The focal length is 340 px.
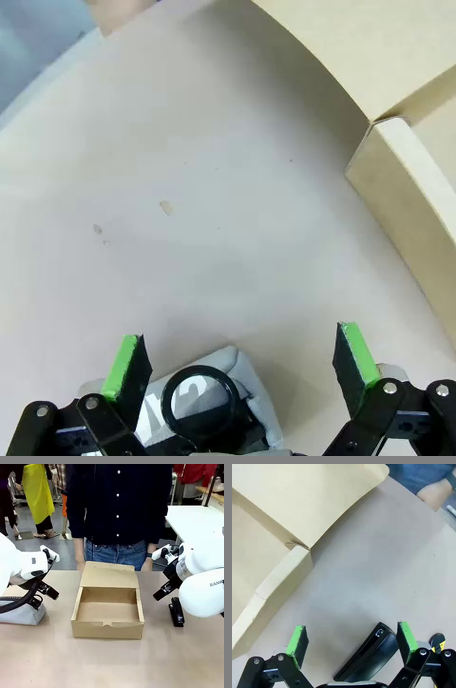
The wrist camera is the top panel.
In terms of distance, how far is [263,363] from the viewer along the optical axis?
0.232 m

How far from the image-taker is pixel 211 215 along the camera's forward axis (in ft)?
0.833

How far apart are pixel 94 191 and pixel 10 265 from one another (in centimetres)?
11.0

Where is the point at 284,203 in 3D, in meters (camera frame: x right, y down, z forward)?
(0.041, -0.018, 0.248)

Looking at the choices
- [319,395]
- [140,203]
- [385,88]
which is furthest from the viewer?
[140,203]

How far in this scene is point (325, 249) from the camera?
23.8 centimetres

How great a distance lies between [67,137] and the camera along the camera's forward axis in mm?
284

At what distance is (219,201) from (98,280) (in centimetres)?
11.5

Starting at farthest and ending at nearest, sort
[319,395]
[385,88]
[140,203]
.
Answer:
[140,203]
[319,395]
[385,88]

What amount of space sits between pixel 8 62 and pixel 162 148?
63.13 inches

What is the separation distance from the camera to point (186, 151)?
0.265 m

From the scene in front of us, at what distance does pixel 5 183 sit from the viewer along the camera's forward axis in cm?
28.8

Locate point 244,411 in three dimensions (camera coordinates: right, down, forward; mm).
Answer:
(10, 96, 164)

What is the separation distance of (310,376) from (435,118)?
0.225 meters

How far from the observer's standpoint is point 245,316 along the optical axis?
0.239 metres

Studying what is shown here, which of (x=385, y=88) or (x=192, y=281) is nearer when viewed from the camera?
(x=385, y=88)

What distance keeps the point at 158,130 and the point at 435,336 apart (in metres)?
0.272

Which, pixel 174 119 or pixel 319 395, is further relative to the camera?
pixel 174 119

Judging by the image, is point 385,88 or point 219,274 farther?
point 219,274

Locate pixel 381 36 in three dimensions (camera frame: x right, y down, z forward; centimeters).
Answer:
(8.9, -11.0, 16.3)

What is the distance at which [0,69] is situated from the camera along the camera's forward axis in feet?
4.258

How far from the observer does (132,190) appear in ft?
0.872
